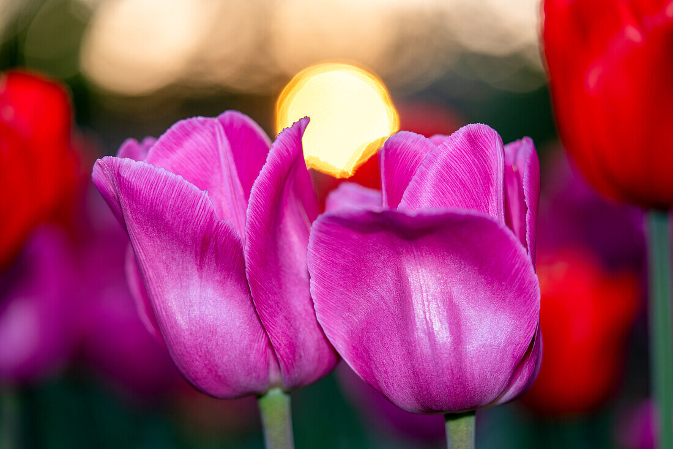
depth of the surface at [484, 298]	0.236 metres
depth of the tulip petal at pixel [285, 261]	0.251 metres
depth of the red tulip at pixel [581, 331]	0.386 metres
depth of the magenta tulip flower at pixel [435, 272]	0.237 metres
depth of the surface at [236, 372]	0.250 metres
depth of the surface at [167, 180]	0.244 metres
